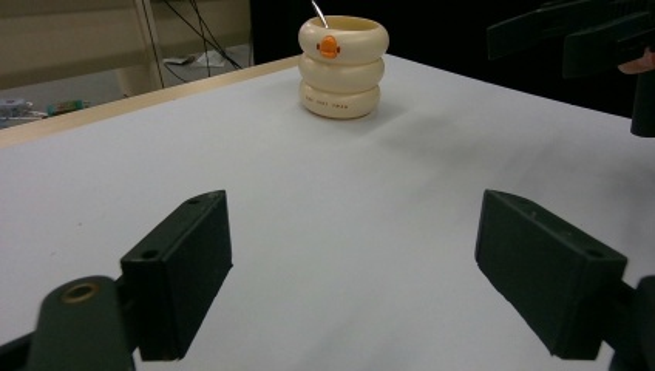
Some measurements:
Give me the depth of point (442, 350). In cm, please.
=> 19 centimetres
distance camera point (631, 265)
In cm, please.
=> 25 centimetres
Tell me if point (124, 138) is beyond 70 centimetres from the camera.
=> No
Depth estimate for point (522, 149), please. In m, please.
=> 0.38 metres
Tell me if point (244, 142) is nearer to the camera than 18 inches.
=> Yes
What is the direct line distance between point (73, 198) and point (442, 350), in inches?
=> 12 inches
